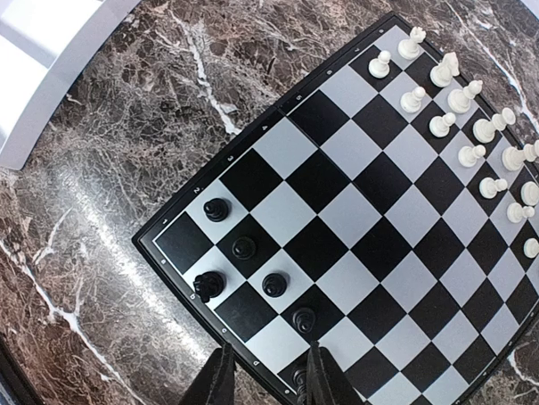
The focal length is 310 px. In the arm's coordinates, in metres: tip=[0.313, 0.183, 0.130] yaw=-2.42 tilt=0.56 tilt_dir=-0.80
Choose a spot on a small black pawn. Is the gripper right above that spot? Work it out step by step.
Small black pawn: pixel (274, 285)
Spot straight below the gripper: (276, 302)
Error right in the picture ≈ -0.001 m
Error up in the picture ≈ 0.012 m
Picture right, in the arm's axes = (cos(yaw), sin(yaw)) = (cos(-2.42), sin(-2.42)) = (-0.751, -0.661)
Picture up, in the arm's axes = (-sin(yaw), cos(yaw)) = (0.661, -0.751)
Move = error right · picture right + error up · picture up = -0.001 · (-0.751, -0.661) + 0.012 · (0.661, -0.751) = (0.009, -0.008) m
Goal = tip + move = (0.313, 0.183) + (0.009, -0.008) = (0.322, 0.175) m
Distance to move = √(0.009² + (-0.008)²) = 0.012 m
Lined up (within 0.02 m)? 0.012 < 0.02, so yes
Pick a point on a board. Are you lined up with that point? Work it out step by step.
Board: pixel (360, 205)
Spot straight below the gripper: (276, 302)
Error right in the picture ≈ 0.056 m
Error up in the picture ≈ 0.062 m
Picture right, in the arm's axes = (cos(yaw), sin(yaw)) = (cos(-2.42), sin(-2.42)) = (-0.751, -0.661)
Picture up, in the arm's axes = (-sin(yaw), cos(yaw)) = (0.661, -0.751)
Move = error right · picture right + error up · picture up = 0.056 · (-0.751, -0.661) + 0.062 · (0.661, -0.751) = (-0.001, -0.084) m
Goal = tip + move = (0.313, 0.183) + (-0.001, -0.084) = (0.312, 0.099) m
Distance to move = √((-0.001)² + (-0.084)²) = 0.084 m
Lined up (within 0.02 m)? 0.084 ≥ 0.02, so no
